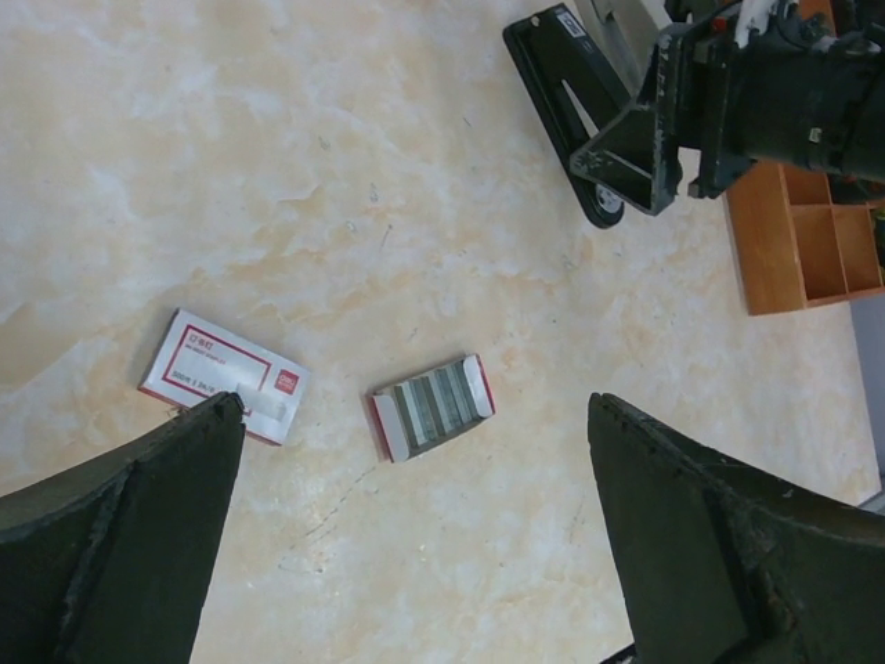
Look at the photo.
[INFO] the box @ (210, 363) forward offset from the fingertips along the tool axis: 3 in
